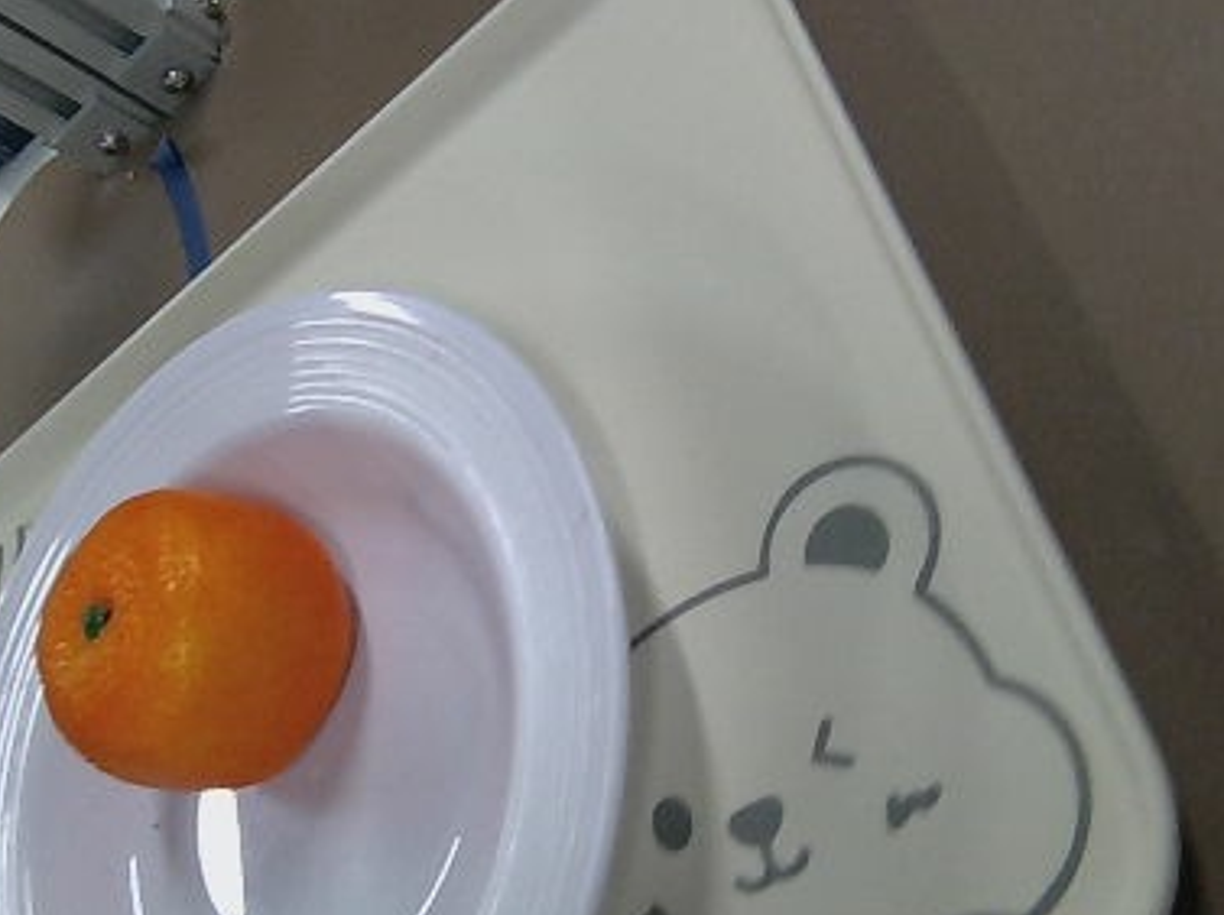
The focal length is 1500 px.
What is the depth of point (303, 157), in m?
0.412
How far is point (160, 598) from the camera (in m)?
0.306
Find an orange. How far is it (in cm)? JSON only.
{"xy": [199, 614], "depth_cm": 30.5}
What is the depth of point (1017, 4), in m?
0.269
